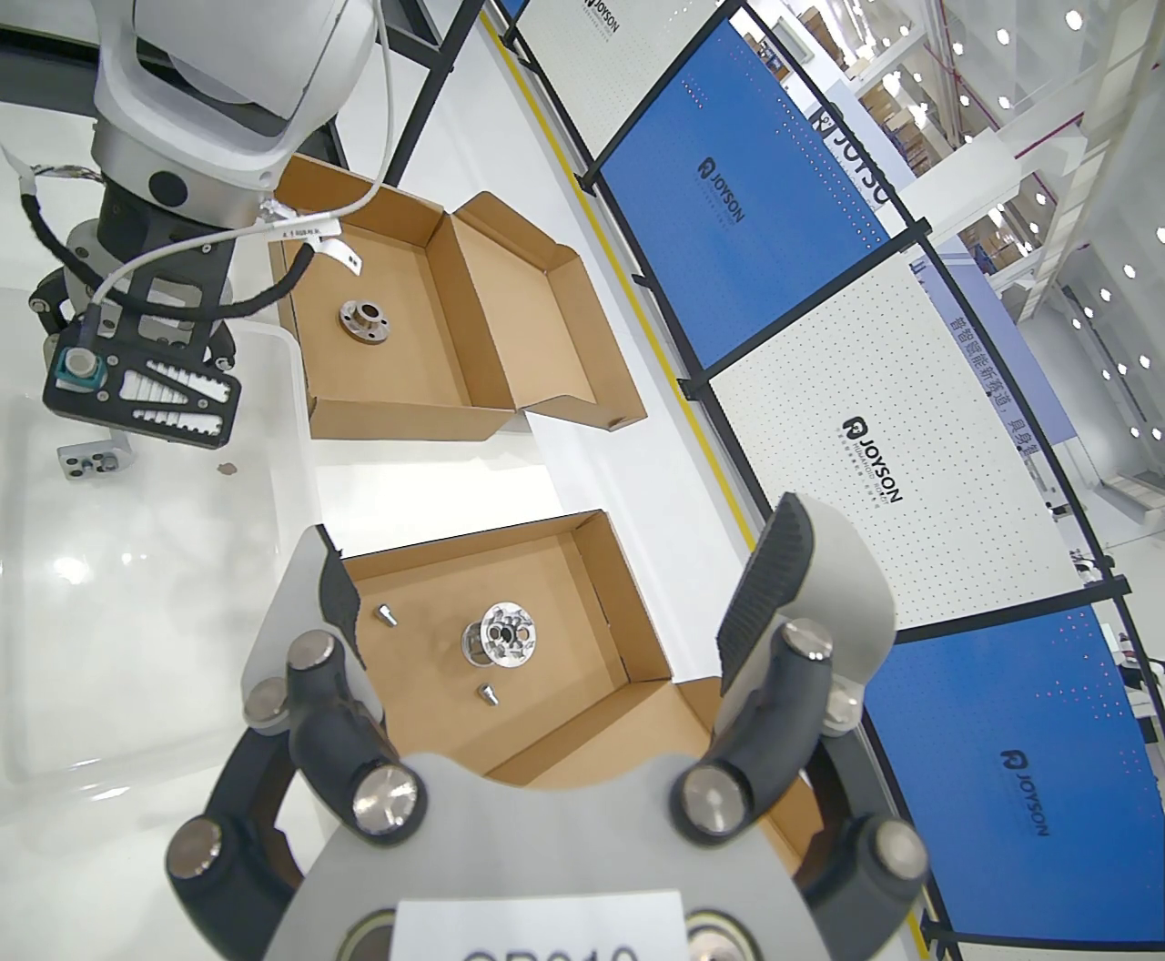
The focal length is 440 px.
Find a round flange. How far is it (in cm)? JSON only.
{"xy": [361, 318], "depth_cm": 47.0}
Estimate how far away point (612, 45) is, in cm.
225.0
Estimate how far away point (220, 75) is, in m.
0.16
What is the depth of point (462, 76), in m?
2.04
